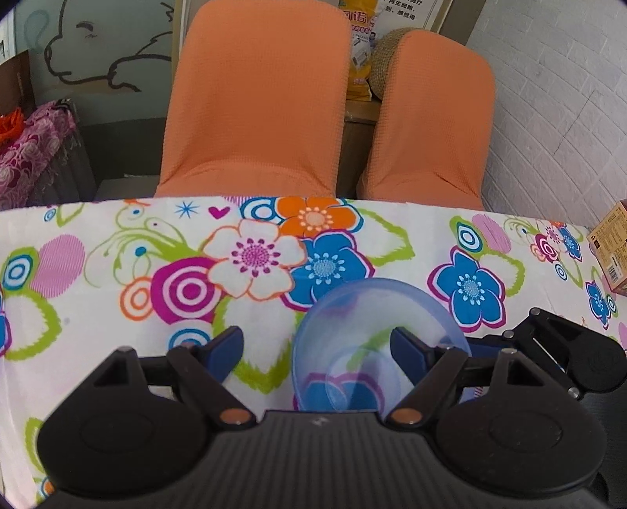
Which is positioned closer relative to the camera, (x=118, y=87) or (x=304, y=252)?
(x=304, y=252)

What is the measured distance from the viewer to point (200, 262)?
0.187 meters

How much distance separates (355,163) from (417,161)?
0.926 ft

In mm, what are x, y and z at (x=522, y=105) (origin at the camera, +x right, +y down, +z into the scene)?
(639, -498, 674)

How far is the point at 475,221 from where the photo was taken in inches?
11.56

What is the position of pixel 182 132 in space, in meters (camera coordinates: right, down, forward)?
(-0.290, -0.264, 0.510)

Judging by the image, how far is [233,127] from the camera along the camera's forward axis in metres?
0.540

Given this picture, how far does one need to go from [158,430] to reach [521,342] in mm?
182

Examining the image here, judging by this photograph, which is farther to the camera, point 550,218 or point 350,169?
point 350,169

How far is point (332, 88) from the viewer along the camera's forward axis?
0.509 metres

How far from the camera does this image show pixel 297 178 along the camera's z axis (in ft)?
2.011

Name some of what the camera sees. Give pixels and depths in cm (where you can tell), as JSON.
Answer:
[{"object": "brown carton", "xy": [613, 250]}, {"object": "flowered tablecloth", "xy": [117, 313], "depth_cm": 15.0}, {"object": "translucent blue bowl", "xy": [364, 313], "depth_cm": 15.9}]

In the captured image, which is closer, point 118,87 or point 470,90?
point 470,90

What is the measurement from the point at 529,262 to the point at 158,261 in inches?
14.49

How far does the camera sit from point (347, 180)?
3.243ft

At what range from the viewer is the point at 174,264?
0.180 meters

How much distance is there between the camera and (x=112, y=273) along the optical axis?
16.3 centimetres

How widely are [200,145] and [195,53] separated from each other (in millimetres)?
204
